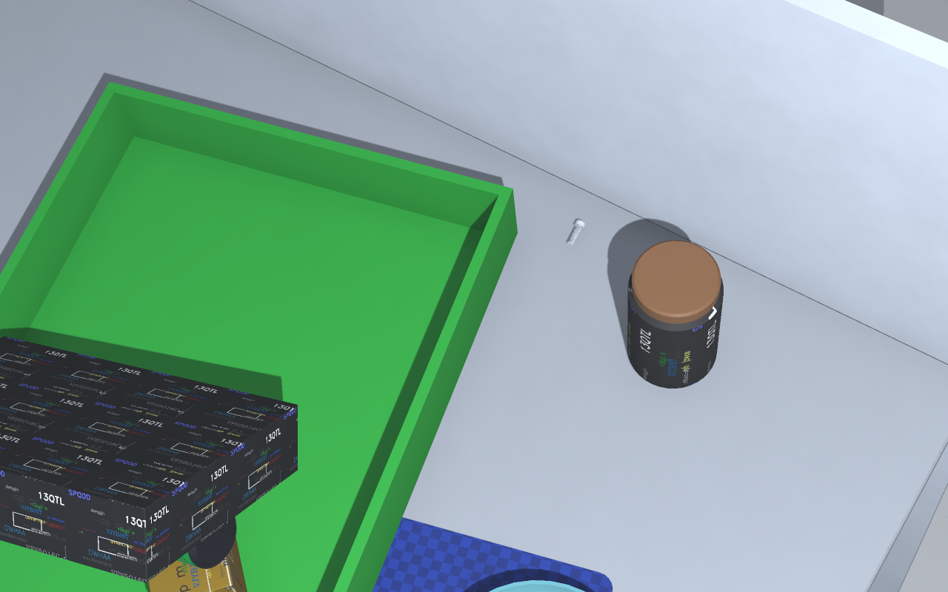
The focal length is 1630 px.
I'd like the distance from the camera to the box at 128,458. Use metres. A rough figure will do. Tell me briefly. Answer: I'd estimate 1.2 m.
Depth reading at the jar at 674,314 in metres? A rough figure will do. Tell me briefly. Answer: It's 1.3 m away.
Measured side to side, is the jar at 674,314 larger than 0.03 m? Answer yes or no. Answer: yes
